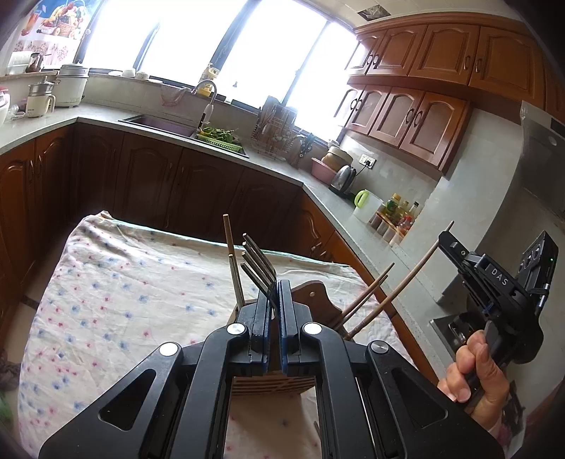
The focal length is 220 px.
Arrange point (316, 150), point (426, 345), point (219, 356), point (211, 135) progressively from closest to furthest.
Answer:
point (219, 356) → point (426, 345) → point (211, 135) → point (316, 150)

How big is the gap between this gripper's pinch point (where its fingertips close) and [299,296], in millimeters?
103

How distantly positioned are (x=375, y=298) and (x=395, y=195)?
879 mm

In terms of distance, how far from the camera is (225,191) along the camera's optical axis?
4.026 ft

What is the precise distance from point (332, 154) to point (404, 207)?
2.332 ft

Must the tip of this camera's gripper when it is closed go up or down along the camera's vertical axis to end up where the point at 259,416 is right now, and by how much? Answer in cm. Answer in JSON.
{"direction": "down", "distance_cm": 22.1}

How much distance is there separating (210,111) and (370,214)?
1.241m

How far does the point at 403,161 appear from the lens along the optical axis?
1.265 metres

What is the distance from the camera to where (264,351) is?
0.070 meters

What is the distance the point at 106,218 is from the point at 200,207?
882 mm

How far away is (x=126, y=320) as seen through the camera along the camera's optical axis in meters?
0.252

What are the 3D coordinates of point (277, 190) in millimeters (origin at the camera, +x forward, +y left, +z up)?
(1284, -34, 246)

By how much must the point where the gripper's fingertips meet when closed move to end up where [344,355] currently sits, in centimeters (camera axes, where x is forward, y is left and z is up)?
(-7.1, -2.4, -0.5)

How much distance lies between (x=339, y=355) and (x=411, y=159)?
4.594 ft

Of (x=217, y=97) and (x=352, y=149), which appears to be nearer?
(x=217, y=97)

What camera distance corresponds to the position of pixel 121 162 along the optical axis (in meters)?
0.959

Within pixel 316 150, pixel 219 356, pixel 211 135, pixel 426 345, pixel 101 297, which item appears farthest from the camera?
pixel 316 150

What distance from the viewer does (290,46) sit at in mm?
1373

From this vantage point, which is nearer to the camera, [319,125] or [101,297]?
[101,297]

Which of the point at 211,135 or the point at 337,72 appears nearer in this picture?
the point at 211,135

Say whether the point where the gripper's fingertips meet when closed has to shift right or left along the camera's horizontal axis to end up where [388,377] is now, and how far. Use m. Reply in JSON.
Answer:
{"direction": "right", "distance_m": 0.035}

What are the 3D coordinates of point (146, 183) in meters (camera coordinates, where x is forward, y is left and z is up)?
(1.077, 0.718, 0.274)

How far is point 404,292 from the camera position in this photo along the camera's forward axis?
624mm

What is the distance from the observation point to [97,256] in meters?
0.303

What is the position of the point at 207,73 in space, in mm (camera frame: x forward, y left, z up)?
(1249, 475, 1170)

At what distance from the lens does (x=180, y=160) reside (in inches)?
41.64

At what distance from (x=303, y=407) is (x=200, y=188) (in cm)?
115.6
